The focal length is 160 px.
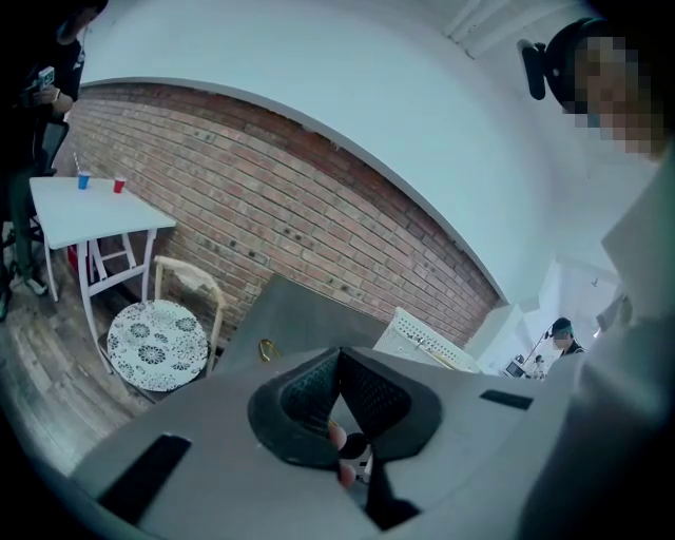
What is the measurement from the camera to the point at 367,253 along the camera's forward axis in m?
0.825

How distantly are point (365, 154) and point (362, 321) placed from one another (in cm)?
79.8

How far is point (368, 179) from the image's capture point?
0.714 meters

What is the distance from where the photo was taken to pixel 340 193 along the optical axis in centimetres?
71.5

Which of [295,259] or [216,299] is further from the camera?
[295,259]

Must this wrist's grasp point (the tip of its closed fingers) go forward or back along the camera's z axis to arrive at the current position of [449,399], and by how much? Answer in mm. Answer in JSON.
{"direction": "back", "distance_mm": 69}

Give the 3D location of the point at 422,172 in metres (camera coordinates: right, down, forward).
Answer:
(0.381, -0.441, 0.610)

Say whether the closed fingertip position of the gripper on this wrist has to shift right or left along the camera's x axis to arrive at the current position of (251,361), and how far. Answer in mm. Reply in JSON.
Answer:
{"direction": "left", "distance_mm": 199}

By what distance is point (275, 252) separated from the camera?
743mm

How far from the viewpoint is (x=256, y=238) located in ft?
2.324

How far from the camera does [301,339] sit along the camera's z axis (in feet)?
1.493

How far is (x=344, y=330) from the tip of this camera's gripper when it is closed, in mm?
562

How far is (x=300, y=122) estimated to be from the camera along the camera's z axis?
0.544 metres

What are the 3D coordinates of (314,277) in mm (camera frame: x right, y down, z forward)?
(-123, 46, 814)

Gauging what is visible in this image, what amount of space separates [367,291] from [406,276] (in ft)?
0.845

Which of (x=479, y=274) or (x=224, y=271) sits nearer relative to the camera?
(x=224, y=271)

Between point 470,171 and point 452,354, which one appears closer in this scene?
point 452,354

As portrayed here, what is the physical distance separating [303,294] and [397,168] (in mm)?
707

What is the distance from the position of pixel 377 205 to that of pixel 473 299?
1.152 metres

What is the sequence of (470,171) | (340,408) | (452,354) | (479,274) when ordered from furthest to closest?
(479,274), (470,171), (452,354), (340,408)

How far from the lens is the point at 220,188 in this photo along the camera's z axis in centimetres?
60.8

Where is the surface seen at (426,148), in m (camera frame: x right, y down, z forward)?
(0.407, -0.560, 0.575)

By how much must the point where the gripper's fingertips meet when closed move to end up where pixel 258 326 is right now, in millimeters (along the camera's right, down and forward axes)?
(-230, 107, 294)

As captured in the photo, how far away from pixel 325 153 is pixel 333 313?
2.477ft

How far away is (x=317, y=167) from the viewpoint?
26.06 inches

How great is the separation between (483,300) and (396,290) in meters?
1.000

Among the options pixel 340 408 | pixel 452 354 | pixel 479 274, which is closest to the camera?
pixel 340 408
